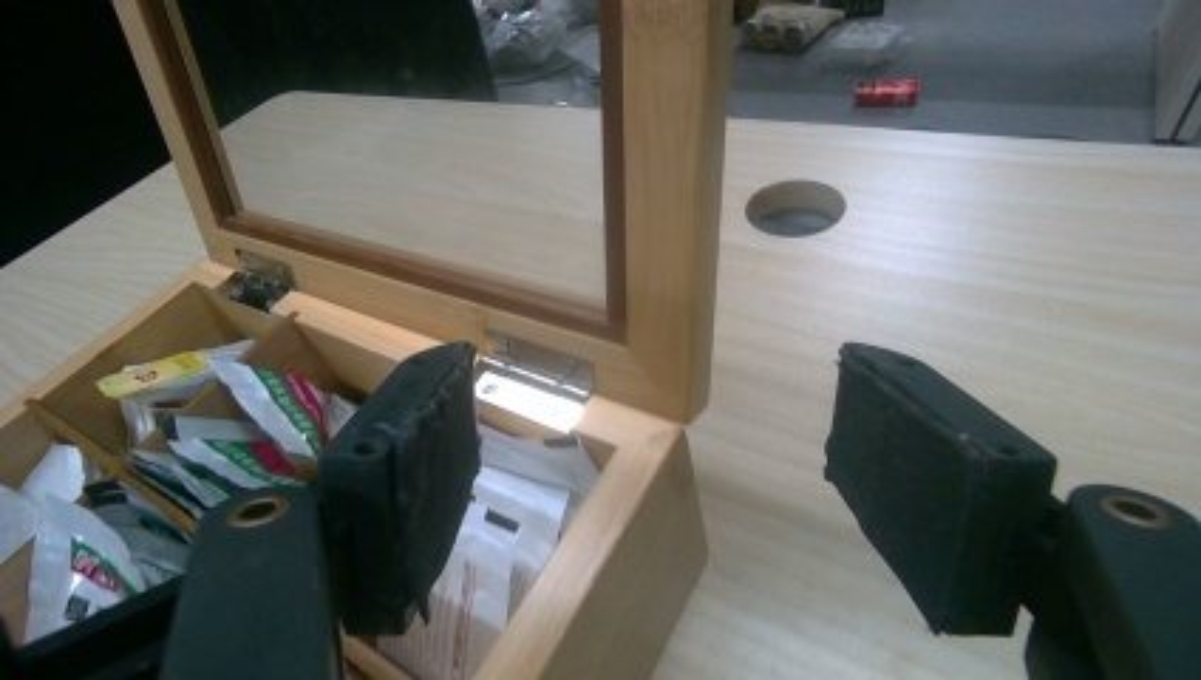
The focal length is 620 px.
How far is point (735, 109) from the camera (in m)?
1.61
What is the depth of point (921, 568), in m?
0.07
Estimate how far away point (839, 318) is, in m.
0.26
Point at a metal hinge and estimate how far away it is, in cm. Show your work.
Location: (264, 279)
Edge pixels: (254, 304), (268, 258)
Span in pixels = √((268 − 254)² + (304 − 258)²) = 48 px
Actual span ≈ 1.8 cm
Distance from the camera = focal length × actual span / span in pixels = 620 × 1.8 / 48 = 23.2 cm
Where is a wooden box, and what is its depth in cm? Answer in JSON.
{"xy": [380, 301], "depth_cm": 20.3}
